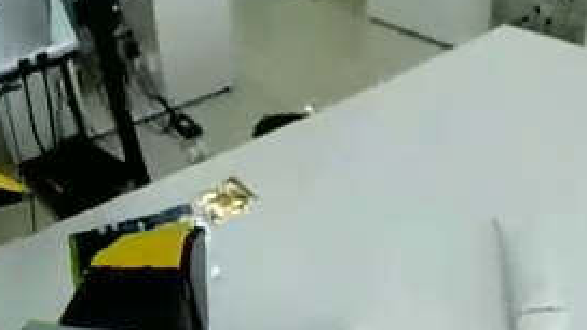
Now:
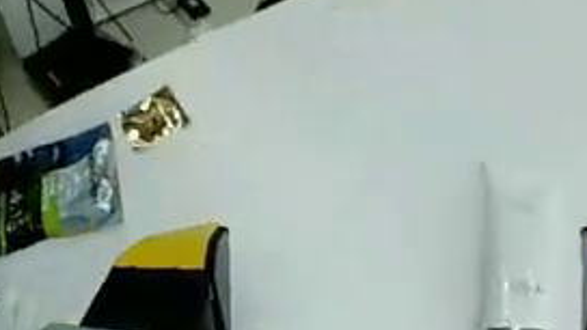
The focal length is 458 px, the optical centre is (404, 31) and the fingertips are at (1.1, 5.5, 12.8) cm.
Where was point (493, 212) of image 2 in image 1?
[508, 250]
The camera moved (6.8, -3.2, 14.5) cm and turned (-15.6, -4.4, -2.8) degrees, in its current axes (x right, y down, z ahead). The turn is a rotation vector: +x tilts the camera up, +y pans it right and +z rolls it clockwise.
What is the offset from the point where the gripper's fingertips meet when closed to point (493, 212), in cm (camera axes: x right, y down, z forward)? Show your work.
In image 1: (508, 250)
Lens distortion: too large to triangulate
Depth ≈ 33.5 cm
Right of the camera ≈ 6.9 cm
Down from the camera ≈ 14.2 cm
Offset = (right, down, depth) − fingertips = (6.9, 14.2, 33.5) − (1.1, 5.5, 12.8) = (5.8, 8.7, 20.7) cm
Between the fingers? no
